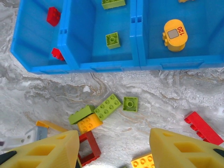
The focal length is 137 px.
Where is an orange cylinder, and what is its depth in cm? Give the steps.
Location: (175, 35)
Edges: (169, 20), (179, 50)
Apparent size = sqrt((179 - 169)^2 + (50 - 20)^2) = 32 px
True size ≈ 7.0 cm
Distance = focal length * true size / apparent size = 137 * 7.0 / 32 = 30.0 cm
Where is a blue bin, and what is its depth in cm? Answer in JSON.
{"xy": [101, 64], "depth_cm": 30.4}
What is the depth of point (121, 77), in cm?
34.3
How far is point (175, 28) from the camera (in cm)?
28.7
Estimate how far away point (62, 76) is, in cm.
40.3
